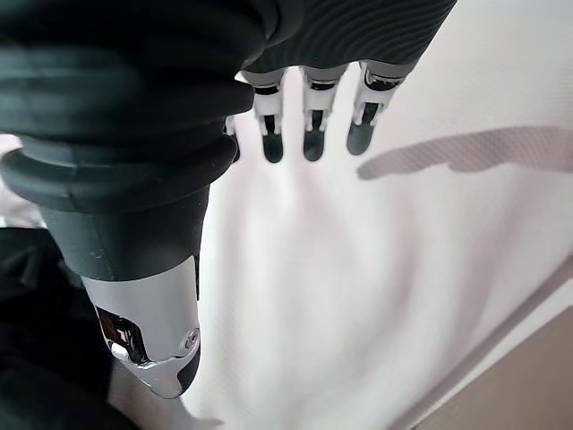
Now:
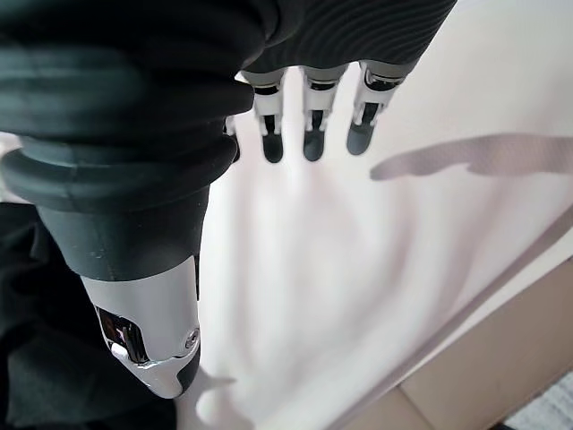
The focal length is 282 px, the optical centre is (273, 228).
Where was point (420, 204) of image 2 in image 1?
[427, 221]
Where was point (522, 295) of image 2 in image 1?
[553, 322]
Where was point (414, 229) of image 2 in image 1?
[421, 250]
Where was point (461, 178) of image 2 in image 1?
[473, 190]
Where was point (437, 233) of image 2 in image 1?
[448, 253]
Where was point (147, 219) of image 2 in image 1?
on the gripper
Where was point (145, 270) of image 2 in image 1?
on the gripper
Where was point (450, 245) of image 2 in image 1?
[465, 266]
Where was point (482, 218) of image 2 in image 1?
[501, 235]
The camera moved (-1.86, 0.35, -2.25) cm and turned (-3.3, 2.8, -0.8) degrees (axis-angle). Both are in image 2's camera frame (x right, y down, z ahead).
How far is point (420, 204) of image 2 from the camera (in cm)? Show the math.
Match in image 1: (427, 221)
Lens distortion: small
Without the rotation = (427, 221) rotated by (3.3, -2.8, 0.8) degrees = (410, 207)
Parallax in x = 410 - 420 = -10 px
Pixels from centre = 410 - 273 = 137 px
Depth = (focal length * move right - pixels from centre * move ahead) / parallax = (282 * (-1.86) - 137 * (-2.25)) / (-10) = (-524.52 - (-308.25)) / (-10) = -216.27 / (-10) = 21.6 cm
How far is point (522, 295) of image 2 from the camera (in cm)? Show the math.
Match in image 1: (553, 322)
Lens distortion: small
Without the rotation = (553, 322) rotated by (3.3, -2.8, 0.8) degrees = (521, 304)
Parallax in y = 304 - 295 = 9 px, too small to triangulate
Estimated depth ≈ 26.4 cm
